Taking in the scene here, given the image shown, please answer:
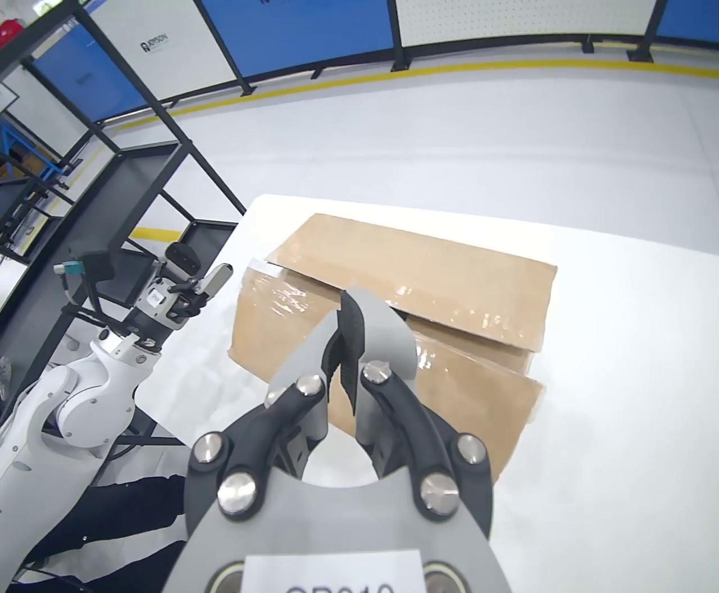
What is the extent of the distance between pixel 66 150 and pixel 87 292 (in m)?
4.454

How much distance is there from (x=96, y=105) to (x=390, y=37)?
340.7 centimetres

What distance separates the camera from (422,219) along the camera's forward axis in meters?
0.549

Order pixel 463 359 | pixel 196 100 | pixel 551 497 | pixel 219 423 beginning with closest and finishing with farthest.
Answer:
pixel 463 359 < pixel 551 497 < pixel 219 423 < pixel 196 100

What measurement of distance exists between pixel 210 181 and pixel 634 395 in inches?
91.02

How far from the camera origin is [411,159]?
1493 millimetres

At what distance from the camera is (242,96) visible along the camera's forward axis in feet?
8.088

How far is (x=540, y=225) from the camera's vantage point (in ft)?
1.501

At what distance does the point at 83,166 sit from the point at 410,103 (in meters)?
3.513

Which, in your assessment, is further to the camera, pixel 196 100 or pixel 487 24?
pixel 196 100

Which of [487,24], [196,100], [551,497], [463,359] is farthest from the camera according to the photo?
[196,100]

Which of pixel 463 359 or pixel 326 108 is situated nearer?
pixel 463 359

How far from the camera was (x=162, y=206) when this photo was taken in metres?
1.971

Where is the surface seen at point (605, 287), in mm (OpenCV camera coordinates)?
(389, -15, 388)

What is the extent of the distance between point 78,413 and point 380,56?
2.576m

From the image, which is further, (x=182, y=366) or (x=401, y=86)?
(x=401, y=86)

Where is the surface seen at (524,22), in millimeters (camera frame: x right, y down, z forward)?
(1088, -1680, 1473)

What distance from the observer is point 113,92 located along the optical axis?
8.921 feet

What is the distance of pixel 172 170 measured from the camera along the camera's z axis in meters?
0.691

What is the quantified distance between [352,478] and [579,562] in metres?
0.285

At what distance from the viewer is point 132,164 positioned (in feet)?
2.623

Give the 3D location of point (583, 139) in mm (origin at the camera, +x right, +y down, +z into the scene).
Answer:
(1153, -771, 1226)

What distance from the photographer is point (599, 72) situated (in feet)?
4.533
